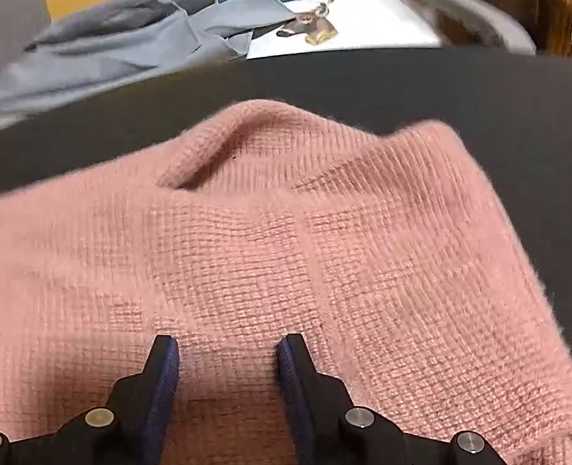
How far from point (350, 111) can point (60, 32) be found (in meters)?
0.703

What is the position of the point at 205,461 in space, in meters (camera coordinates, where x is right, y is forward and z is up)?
(-0.022, 0.096, -0.069)

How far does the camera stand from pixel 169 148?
18.7 centimetres

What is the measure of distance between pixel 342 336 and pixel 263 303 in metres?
0.030

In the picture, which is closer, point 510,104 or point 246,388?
point 246,388

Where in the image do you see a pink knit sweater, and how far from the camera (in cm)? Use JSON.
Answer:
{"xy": [380, 259], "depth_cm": 14.4}

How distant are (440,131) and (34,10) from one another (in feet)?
3.011

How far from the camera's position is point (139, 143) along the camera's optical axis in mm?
247

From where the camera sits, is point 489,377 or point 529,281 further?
point 529,281

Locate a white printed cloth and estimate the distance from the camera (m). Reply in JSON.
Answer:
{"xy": [350, 26], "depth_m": 0.585}

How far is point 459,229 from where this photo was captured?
0.147 meters

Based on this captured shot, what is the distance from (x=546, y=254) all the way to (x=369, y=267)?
0.103 metres

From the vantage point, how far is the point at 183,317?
0.125 meters

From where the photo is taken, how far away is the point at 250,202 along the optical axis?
163 mm

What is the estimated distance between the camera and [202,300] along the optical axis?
0.130m

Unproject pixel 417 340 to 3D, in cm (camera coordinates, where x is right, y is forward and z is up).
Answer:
(4.6, 12.1, -3.6)

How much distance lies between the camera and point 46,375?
10.9cm

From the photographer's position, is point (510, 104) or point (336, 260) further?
point (510, 104)

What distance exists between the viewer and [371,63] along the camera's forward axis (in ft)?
0.988

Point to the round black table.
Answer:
(564, 106)

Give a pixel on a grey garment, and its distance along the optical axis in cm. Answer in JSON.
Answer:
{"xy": [117, 44], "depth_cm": 59.9}
